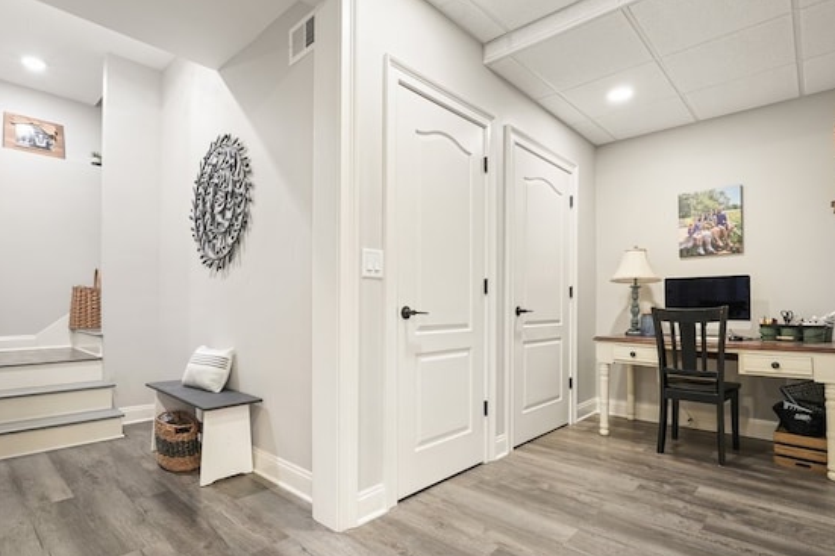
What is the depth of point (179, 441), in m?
2.576
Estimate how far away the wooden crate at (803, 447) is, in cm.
272.3
